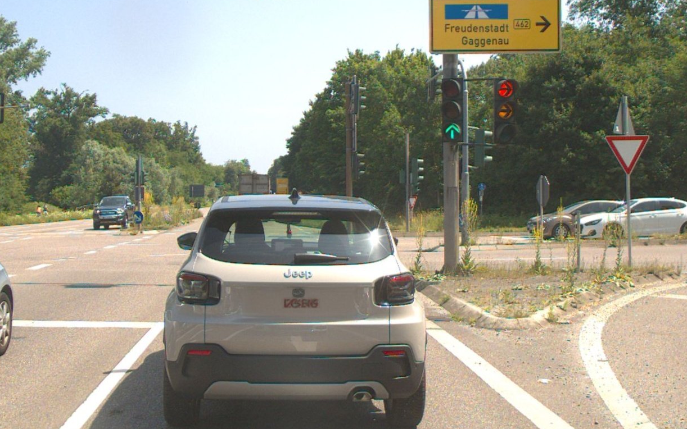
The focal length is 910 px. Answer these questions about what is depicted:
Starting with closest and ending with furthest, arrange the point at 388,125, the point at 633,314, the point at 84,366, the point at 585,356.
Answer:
the point at 84,366 < the point at 585,356 < the point at 633,314 < the point at 388,125

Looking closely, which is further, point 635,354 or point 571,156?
point 571,156

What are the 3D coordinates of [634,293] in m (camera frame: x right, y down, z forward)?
(4.65, 1.21, 14.81)

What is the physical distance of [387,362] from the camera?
18.3 ft

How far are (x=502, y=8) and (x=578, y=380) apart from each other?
10.1 meters

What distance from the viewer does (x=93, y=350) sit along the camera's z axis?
905cm

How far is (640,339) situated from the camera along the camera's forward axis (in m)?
10.3

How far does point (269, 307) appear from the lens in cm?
555

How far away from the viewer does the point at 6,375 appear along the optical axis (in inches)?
304

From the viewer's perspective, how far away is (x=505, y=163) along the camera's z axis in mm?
58350

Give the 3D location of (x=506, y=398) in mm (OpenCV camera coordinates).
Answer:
(1302, 1409, 7373)

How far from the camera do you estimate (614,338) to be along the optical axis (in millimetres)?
10320

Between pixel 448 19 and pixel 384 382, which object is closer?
pixel 384 382

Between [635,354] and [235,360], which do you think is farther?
[635,354]

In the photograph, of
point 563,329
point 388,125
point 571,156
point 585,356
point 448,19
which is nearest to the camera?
point 585,356

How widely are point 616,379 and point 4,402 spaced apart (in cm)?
509

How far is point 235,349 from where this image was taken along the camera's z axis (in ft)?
18.0

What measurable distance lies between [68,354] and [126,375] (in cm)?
128

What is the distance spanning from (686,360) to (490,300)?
3959mm

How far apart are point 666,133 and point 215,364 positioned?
181 ft

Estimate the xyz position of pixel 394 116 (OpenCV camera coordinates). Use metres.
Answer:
(3.85, -7.00, 68.13)

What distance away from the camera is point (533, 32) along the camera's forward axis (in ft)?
54.7

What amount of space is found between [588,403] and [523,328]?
12.6 feet
